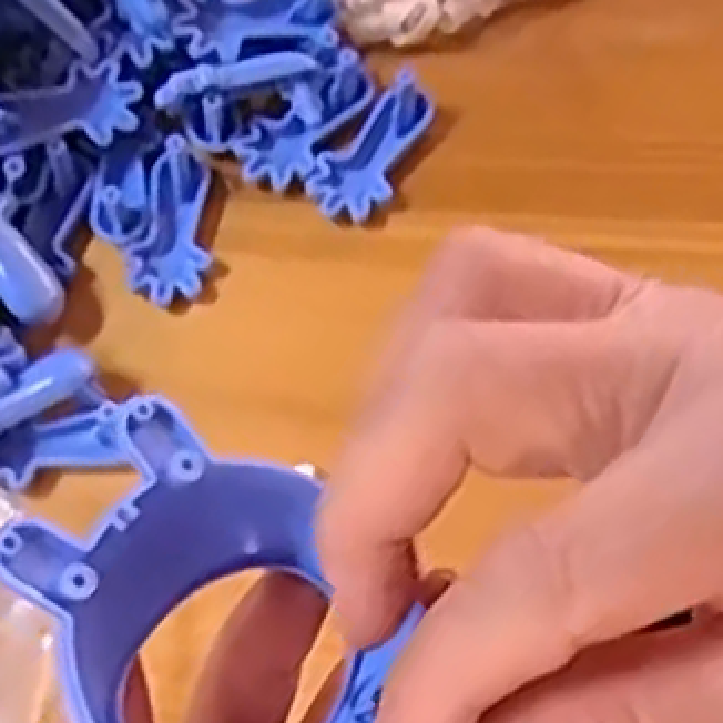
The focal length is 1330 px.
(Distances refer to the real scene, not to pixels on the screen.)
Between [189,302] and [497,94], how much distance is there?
9.4 cm

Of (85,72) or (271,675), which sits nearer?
(271,675)

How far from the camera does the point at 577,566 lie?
0.171m

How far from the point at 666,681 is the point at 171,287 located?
17.1 centimetres

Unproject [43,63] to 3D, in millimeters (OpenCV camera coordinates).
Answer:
(-76, -71, 329)

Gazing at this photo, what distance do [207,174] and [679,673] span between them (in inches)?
7.45

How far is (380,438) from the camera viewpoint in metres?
0.188

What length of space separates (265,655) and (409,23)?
17.8 cm

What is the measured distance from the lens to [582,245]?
1.061ft

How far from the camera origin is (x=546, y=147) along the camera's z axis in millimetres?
334

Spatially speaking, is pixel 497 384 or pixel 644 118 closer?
pixel 497 384

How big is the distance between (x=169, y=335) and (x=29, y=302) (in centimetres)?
3.2

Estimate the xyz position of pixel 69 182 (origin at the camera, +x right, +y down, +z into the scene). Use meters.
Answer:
(-0.070, -0.043, 0.331)

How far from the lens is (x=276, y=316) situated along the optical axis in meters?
0.320

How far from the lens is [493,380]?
0.601 ft

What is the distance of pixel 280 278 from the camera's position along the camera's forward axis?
32.4cm

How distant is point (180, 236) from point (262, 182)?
0.96 inches

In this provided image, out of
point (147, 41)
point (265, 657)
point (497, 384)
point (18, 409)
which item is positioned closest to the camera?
point (497, 384)

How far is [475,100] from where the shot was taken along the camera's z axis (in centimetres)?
34.1

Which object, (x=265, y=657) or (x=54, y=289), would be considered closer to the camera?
(x=265, y=657)

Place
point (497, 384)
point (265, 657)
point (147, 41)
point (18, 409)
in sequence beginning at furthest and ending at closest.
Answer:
point (147, 41) > point (18, 409) > point (265, 657) > point (497, 384)

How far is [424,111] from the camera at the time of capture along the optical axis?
335mm

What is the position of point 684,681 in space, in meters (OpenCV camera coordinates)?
(0.047, 0.046, 0.188)
